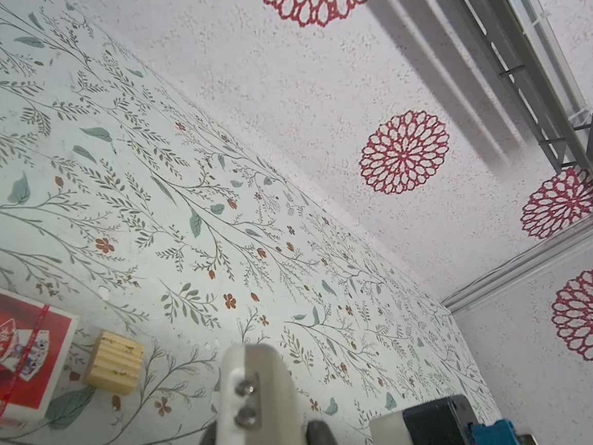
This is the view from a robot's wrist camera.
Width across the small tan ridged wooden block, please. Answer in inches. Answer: 1.2 inches
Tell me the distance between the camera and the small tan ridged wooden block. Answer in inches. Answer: 8.7 inches
